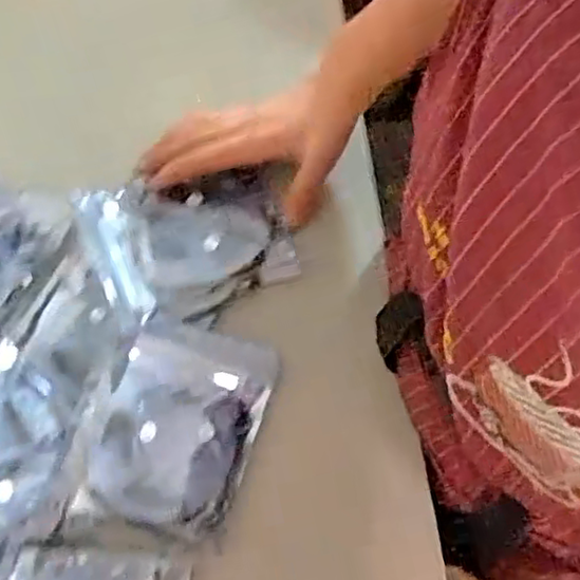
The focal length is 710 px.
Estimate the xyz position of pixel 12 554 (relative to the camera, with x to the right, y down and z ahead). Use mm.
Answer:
(-178, 169, 447)

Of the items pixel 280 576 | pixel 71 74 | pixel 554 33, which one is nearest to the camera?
pixel 554 33

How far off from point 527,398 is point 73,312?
13.79 inches

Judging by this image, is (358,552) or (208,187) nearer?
(358,552)

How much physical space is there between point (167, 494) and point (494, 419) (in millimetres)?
242

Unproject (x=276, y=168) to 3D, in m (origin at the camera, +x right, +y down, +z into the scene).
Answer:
(-0.011, -0.093, 0.546)

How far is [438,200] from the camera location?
33.6 centimetres

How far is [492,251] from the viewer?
0.934ft

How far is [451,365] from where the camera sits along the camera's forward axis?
34.1 cm

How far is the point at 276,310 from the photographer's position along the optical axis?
530 millimetres

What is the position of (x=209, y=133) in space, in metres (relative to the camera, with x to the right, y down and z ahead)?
(-0.062, -0.120, 0.548)

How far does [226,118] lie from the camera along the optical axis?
1.800ft

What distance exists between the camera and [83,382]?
497 millimetres

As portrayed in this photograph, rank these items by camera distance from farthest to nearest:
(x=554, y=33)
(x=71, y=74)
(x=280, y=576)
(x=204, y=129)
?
(x=71, y=74)
(x=204, y=129)
(x=280, y=576)
(x=554, y=33)

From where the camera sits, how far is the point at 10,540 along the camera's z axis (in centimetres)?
45.1

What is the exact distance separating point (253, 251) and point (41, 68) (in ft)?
1.481

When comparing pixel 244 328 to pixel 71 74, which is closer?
pixel 244 328

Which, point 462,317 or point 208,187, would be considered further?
point 208,187

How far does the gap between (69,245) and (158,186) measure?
83 millimetres

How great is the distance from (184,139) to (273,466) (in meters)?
0.258

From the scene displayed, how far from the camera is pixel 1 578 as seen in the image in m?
0.439

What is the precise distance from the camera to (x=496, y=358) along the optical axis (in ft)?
1.026

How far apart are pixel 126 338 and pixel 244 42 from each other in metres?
0.551
